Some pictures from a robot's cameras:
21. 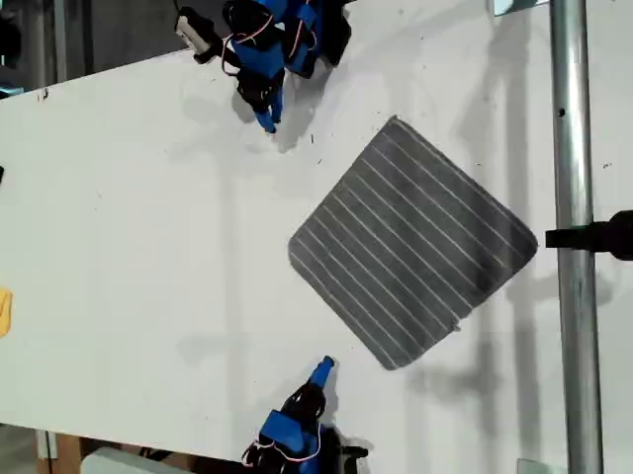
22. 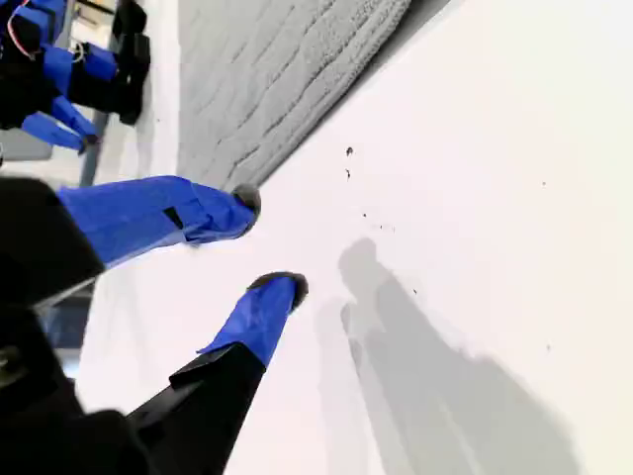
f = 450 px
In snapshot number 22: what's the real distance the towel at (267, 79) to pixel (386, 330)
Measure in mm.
149 millimeters.
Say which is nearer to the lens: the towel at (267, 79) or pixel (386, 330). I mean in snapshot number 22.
Pixel (386, 330).
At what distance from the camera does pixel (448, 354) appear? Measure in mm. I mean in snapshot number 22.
114 millimeters.
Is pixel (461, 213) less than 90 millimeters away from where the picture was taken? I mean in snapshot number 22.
Nope.
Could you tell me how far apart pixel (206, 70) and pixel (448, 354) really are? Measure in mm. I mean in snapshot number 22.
278 millimeters.
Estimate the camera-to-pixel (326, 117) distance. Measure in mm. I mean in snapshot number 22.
179 millimeters.
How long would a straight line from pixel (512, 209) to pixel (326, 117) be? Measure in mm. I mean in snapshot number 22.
95 millimeters.
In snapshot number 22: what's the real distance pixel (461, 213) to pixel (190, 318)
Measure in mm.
215 millimeters.
